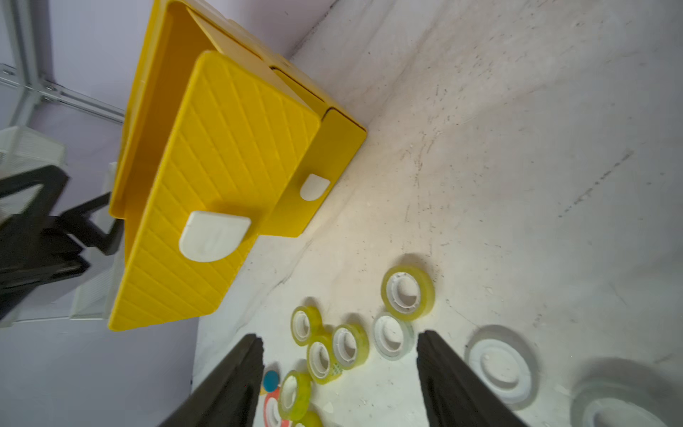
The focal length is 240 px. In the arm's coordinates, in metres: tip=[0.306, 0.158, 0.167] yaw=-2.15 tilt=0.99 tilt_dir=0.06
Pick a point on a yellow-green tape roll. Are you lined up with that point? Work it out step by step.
Yellow-green tape roll: pixel (406, 282)
Going straight down, the gripper lands at: (461, 311)
Error right in the picture ≈ -0.050 m
Error up in the picture ≈ 0.022 m
Picture right, in the arm's axes = (cos(yaw), sin(yaw)) = (cos(-2.15), sin(-2.15)) = (-0.547, -0.837)
Picture up, in the arm's axes = (-sin(yaw), cos(yaw)) = (0.837, -0.547)
Move = error right × picture right + error up × picture up = -0.050 × (-0.547, -0.837) + 0.022 × (0.837, -0.547) = (0.046, 0.030) m
New position = tip + move = (0.306, 0.158) + (0.046, 0.030) = (0.352, 0.188) m
Distance to move = √(0.046² + 0.030²) = 0.055 m
Lined up (within 0.02 m)? 0.055 ≥ 0.02, so no
